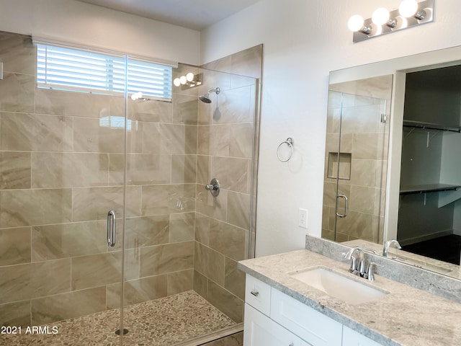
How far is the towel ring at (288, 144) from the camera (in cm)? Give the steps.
Endpoints: (287, 138), (286, 161)
Actual size ≈ 16.6 cm
Size in the image = sqrt((287 - 286)^2 + (161 - 138)^2) = 23 px
Focal length ≈ 340 px
Distance from the camera = focal length * actual size / size in the image = 340 * 16.6 / 23 = 245.4 cm
